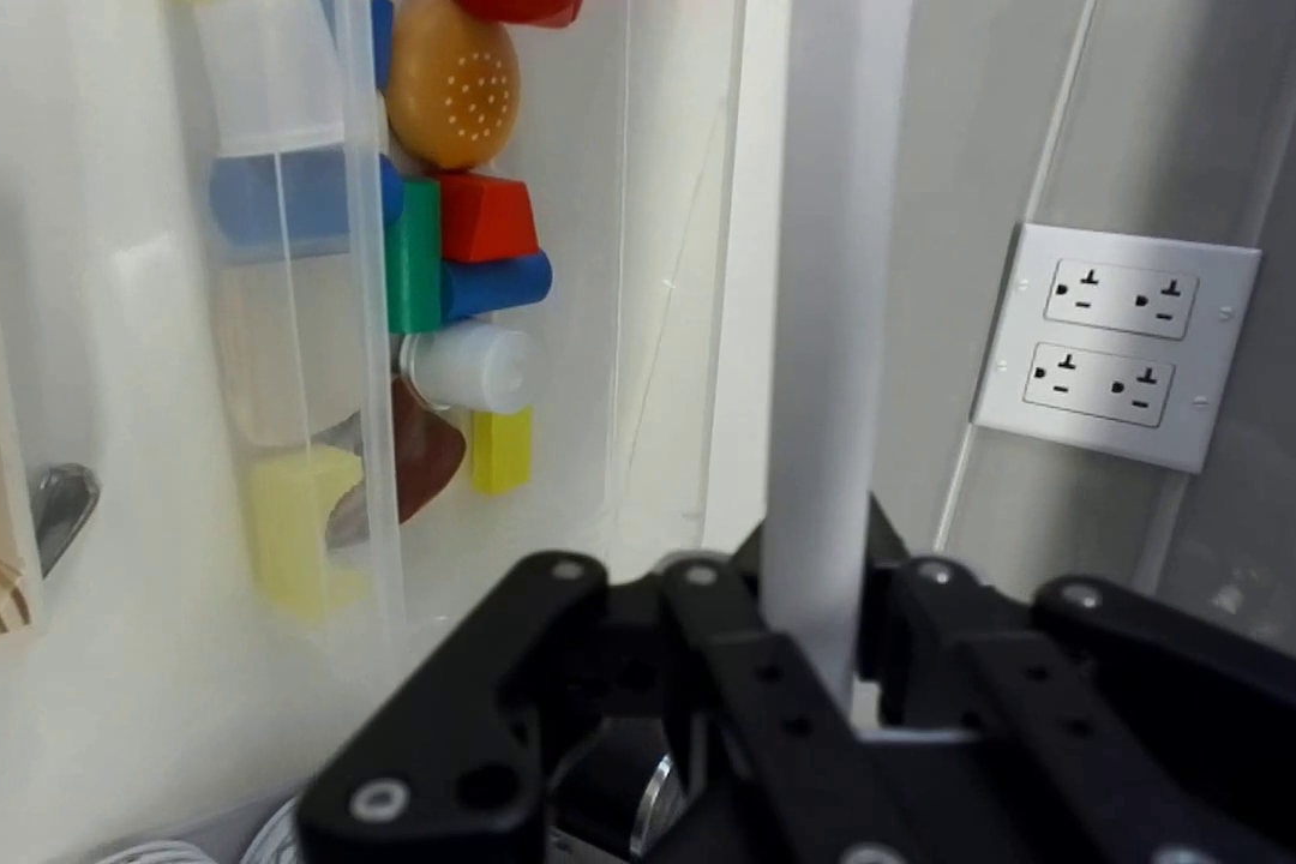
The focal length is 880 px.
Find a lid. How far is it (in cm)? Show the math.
Location: (834, 301)
Endpoints: (775, 347), (882, 355)
Apparent size = sqrt((882 - 775)^2 + (355 - 347)^2) = 107 px
Physical size ≈ 1.4 cm
Distance = focal length * physical size / apparent size = 880 * 1.4 / 107 = 11.5 cm
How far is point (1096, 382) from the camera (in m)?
0.474
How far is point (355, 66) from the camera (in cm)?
31.5
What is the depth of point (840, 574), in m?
0.124
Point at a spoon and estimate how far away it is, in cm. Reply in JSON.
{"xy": [65, 503], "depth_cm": 29.0}
